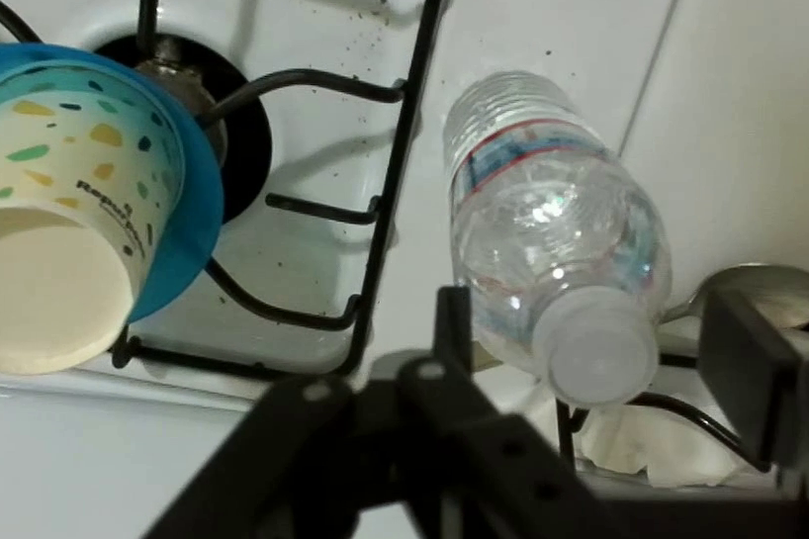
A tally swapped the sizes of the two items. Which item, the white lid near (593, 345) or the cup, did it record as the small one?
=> The cup.
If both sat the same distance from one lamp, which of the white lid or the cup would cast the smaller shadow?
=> The white lid.
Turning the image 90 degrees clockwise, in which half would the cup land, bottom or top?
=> Top.
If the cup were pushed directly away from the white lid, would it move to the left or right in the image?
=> Left.
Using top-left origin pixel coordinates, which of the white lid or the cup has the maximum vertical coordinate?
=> The white lid.
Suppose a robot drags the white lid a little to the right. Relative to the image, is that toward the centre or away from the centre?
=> Away from the centre.
